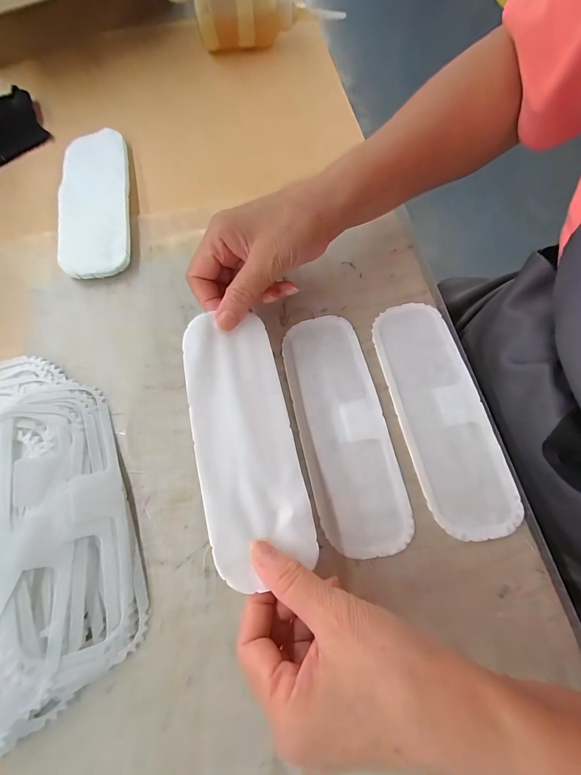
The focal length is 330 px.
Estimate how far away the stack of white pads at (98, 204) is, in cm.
33.9
